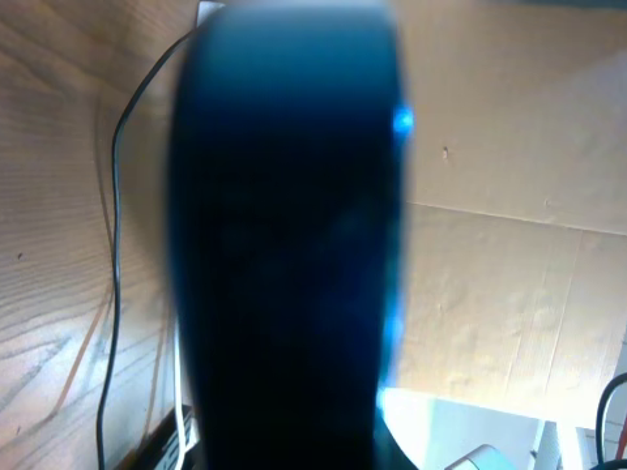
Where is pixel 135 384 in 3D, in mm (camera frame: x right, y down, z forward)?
(-199, 167, 471)

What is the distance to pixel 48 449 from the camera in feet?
1.101

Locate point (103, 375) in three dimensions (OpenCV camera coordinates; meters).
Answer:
(-0.199, 0.134, 0.402)

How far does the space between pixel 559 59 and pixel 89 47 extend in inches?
33.02

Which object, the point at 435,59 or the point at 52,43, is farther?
the point at 435,59

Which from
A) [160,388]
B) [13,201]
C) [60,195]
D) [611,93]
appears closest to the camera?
[13,201]

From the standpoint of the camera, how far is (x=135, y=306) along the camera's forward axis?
44.5 cm

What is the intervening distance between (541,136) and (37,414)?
0.902 m

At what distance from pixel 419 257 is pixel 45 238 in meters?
0.735

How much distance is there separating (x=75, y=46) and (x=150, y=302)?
279 millimetres

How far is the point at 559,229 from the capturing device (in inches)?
33.50

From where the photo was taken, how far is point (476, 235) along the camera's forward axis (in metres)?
0.877

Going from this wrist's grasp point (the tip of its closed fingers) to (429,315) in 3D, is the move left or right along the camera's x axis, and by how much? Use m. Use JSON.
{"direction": "right", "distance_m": 0.249}

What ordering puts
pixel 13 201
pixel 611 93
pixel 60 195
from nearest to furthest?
pixel 13 201
pixel 60 195
pixel 611 93

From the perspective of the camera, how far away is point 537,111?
2.722ft

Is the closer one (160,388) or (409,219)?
(160,388)

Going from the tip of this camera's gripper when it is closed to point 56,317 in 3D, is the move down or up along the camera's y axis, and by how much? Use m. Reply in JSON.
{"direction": "down", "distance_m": 0.029}

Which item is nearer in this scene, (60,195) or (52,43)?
(52,43)

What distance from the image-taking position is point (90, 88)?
0.319 meters

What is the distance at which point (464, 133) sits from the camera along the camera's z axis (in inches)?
33.69

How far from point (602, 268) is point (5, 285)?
0.971 m

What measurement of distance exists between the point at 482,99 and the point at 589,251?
0.374 metres

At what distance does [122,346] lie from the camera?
0.430 meters

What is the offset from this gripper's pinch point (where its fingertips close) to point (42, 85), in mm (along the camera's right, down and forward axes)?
(-173, -129, 174)

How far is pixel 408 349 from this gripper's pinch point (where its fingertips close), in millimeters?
879

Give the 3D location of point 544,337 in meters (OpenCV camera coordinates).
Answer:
(0.480, 0.214, 0.874)

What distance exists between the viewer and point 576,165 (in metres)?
0.831
